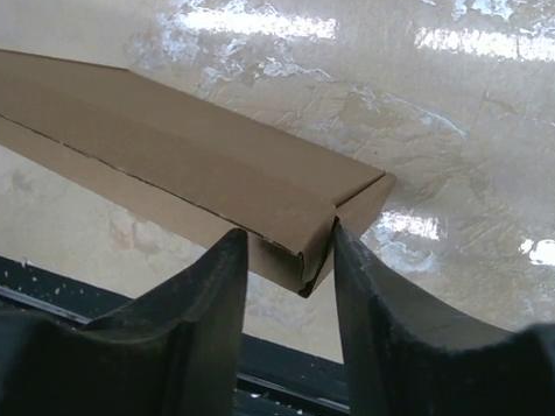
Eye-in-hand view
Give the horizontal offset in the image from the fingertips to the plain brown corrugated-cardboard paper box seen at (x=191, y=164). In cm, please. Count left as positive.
3.5
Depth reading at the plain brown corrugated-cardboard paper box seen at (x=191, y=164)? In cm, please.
16.7
